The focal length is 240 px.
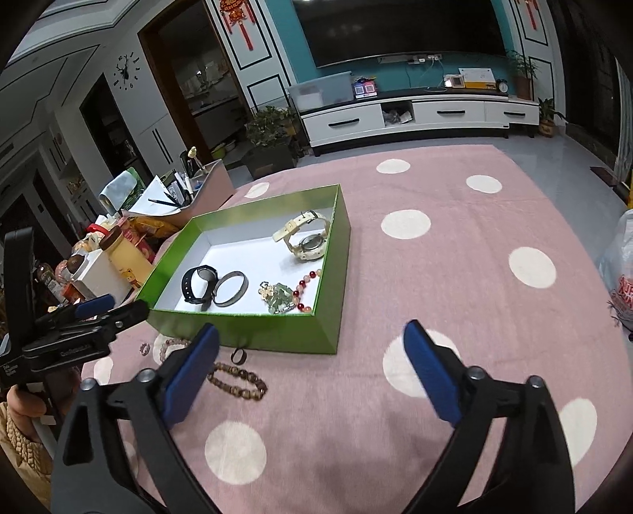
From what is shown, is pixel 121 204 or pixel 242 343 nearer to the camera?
pixel 242 343

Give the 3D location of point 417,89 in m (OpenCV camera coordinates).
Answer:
(0.830, -1.329, 1.461)

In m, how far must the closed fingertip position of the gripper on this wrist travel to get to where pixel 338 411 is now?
0.11

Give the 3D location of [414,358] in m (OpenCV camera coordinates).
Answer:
(0.046, 0.047, 0.098)

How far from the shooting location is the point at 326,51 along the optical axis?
4.619 feet

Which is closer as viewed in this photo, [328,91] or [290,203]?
[290,203]

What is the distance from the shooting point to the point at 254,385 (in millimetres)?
223

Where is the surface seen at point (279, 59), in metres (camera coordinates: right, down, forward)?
(-0.279, -1.652, 1.534)

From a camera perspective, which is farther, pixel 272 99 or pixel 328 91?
pixel 272 99

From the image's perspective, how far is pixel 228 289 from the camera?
1.123 feet

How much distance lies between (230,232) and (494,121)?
80.44 inches

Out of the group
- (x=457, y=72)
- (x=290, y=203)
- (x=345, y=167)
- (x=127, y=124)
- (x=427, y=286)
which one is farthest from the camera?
(x=127, y=124)

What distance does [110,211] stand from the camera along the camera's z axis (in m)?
0.50

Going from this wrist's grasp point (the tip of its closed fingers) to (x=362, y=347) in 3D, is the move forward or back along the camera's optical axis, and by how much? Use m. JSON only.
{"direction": "forward", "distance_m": 0.093}

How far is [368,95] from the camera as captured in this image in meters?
1.50

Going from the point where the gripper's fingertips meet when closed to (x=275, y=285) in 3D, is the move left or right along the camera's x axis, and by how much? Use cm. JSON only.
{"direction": "left", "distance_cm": 4.5}

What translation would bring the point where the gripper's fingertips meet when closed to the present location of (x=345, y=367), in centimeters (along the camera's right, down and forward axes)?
(2.9, 6.8, 8.3)

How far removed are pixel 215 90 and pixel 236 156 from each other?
1.72 metres

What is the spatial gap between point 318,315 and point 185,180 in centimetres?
51.5

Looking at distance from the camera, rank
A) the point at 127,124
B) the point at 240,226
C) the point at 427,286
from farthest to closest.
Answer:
the point at 127,124 → the point at 240,226 → the point at 427,286

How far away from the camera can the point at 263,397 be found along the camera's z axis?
210 millimetres

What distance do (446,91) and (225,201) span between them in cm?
174.5

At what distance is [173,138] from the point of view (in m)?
2.20

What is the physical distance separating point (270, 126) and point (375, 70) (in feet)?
3.31

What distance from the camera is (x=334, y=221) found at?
10.28 inches

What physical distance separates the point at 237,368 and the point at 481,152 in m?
0.61

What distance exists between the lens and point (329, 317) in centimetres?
20.9
